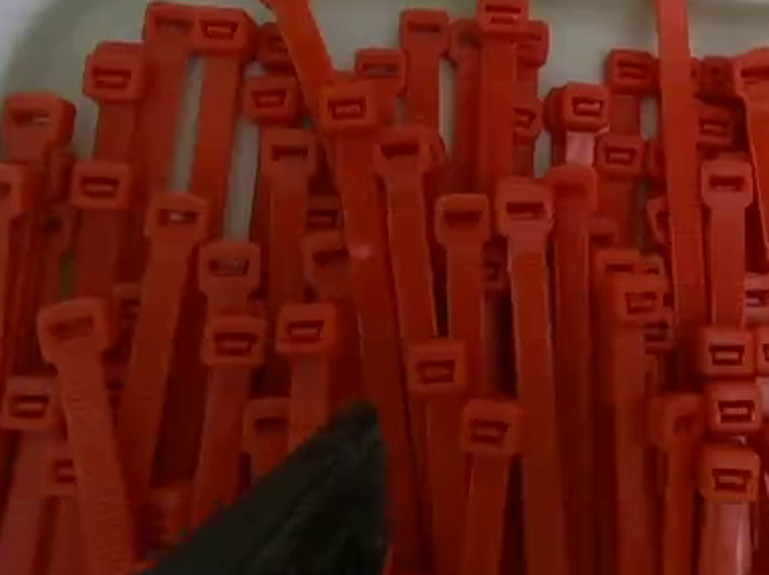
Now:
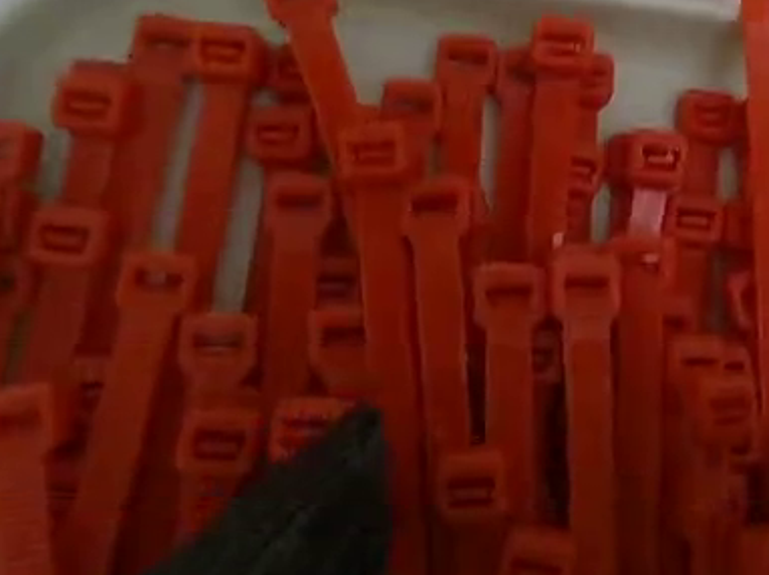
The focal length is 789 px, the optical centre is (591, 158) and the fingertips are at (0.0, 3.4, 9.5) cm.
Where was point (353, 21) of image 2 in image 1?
[327, 1]
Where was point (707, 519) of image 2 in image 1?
[627, 391]
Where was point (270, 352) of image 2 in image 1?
[272, 272]
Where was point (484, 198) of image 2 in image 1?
[442, 143]
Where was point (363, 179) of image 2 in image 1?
[340, 130]
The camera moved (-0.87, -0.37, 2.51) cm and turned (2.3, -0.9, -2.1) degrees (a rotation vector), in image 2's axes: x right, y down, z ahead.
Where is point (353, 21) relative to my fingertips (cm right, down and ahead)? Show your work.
Same point in image 1: (327, 1)
Lens distortion: small
Without the rotation = (327, 1) rotated by (-2.3, 0.9, 2.1) degrees = (348, 25)
Disparity in x = 348 - 353 = -5 px, too small to triangulate
Estimated depth ≈ 12.3 cm
Right of the camera = (x - centre x) * depth / focal length = (353 - 591) * 12.3 / 789 = -3.7 cm
Down from the camera = (y - centre y) * depth / focal length = (21 - 158) * 12.3 / 789 = -2.1 cm
Offset = (right, down, depth) - fingertips = (-3.7, -2.1, 12.3) - (0.0, 3.4, 9.5) = (-3.7, -5.5, 2.8) cm
If I closed now, would that point be between the fingertips? no
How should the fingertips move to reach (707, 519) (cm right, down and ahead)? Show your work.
Same point in image 1: (627, 391)
Lens distortion: small
Without the rotation = (627, 391) rotated by (-2.3, 0.9, 2.1) degrees = (631, 427)
Disparity in y = 427 - 519 = -92 px
Pixels from centre = 427 - 158 = 269 px
Depth = (focal length * move down - pixels from centre * move ahead) / disparity = (789 * (-0.37) - 269 * 2.51) / (-92) = (-291.93 - 675.19) / (-92) = -967.12 / (-92) = 10.5 cm
Right of the camera = (x - centre x) * depth / focal length = (707 - 591) * 10.5 / 789 = 1.5 cm
Down from the camera = (y - centre y) * depth / focal length = (519 - 158) * 10.5 / 789 = 4.8 cm
Offset = (right, down, depth) - fingertips = (1.5, 4.8, 10.5) - (0.0, 3.4, 9.5) = (1.5, 1.4, 1.0) cm
If I closed now, would that point be between the fingertips? maybe
